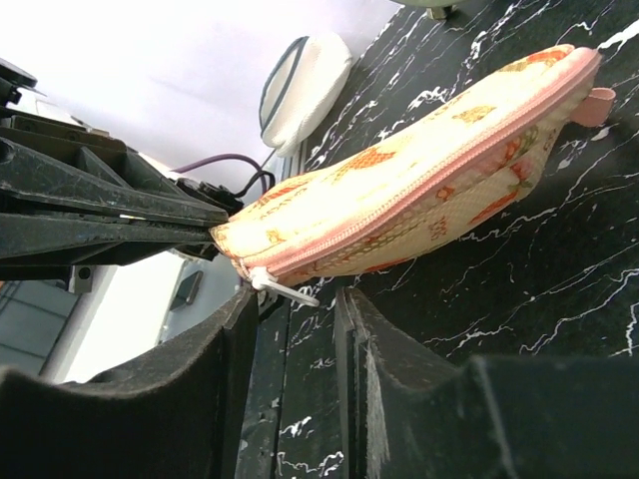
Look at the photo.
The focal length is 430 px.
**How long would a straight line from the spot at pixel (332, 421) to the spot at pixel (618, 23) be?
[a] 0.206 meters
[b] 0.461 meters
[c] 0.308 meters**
c

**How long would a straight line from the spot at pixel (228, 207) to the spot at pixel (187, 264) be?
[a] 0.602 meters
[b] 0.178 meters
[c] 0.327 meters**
a

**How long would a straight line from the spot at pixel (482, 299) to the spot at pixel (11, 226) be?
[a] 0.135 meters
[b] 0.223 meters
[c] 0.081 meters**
b

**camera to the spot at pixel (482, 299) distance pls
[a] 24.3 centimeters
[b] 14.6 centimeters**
a

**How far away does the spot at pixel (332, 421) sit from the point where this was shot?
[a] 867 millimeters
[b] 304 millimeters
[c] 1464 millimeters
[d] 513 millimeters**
b

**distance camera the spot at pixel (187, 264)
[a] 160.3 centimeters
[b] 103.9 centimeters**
b

